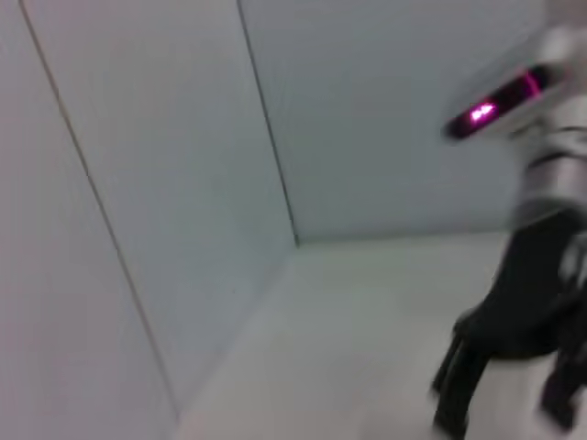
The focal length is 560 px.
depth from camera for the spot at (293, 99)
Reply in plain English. 82.7 centimetres or so.
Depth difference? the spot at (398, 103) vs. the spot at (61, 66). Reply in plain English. Just about 31.8 centimetres.
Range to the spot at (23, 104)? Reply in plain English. Looks like 42.3 centimetres.
